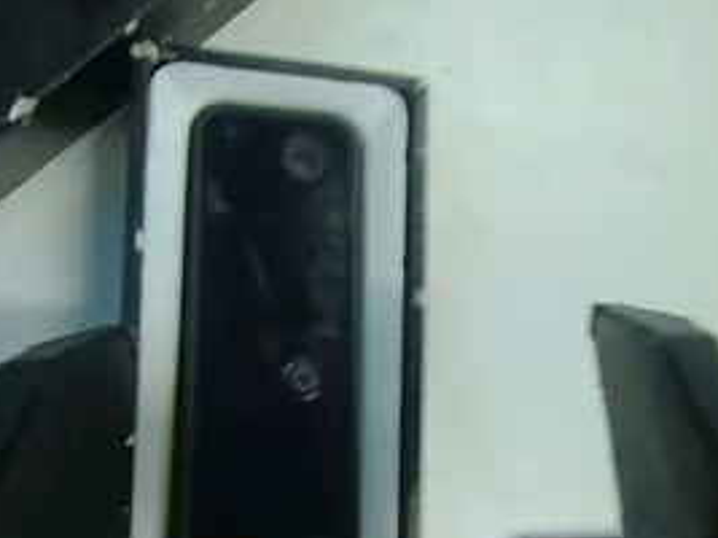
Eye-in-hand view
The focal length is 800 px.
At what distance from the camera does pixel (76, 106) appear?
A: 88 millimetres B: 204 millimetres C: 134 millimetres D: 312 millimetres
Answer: C
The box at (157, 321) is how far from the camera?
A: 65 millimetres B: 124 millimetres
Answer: B
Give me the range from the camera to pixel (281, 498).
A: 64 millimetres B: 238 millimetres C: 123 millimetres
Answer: C
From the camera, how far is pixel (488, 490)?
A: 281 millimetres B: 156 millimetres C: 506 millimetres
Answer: B
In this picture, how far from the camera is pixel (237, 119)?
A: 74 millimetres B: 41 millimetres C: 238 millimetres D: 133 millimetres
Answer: D
